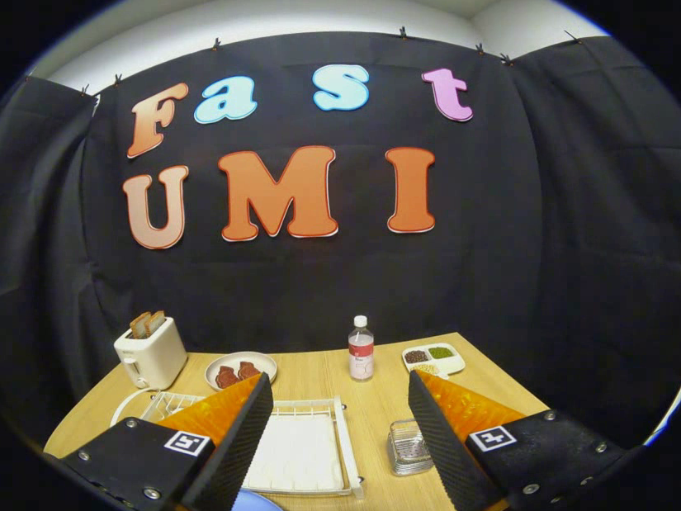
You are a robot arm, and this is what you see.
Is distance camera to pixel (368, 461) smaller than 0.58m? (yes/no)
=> yes
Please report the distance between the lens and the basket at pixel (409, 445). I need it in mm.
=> 326mm
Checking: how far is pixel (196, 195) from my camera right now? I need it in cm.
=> 73.2cm
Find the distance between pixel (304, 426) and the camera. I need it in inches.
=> 16.4in
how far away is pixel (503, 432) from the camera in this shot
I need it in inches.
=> 2.3in
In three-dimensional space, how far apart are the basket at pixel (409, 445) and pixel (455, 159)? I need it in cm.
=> 88.4cm
